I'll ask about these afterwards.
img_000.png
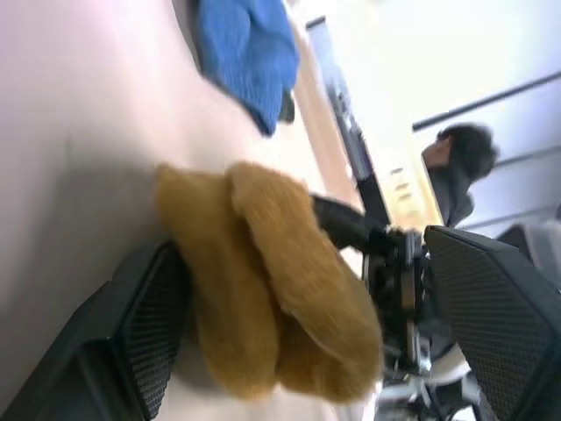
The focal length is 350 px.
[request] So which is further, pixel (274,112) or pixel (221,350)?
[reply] pixel (274,112)
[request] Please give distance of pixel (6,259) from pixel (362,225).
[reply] 15.1 centimetres
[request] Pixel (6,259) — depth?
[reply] 6.4 centimetres
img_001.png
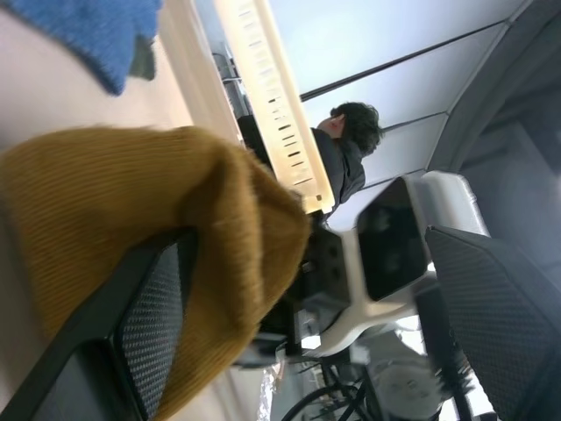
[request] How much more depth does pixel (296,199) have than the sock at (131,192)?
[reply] 3.4 centimetres
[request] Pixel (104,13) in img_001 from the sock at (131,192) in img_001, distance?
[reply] 12.9 centimetres
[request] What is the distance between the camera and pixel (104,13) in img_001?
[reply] 16.4 centimetres
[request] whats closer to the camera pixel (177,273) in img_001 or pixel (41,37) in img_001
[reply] pixel (177,273) in img_001
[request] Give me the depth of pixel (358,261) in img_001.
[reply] 15.5 centimetres
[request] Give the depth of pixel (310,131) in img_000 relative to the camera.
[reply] 37.6 centimetres
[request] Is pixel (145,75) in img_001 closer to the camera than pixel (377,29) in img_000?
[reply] yes
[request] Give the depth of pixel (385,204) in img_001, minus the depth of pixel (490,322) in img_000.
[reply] 7.3 centimetres
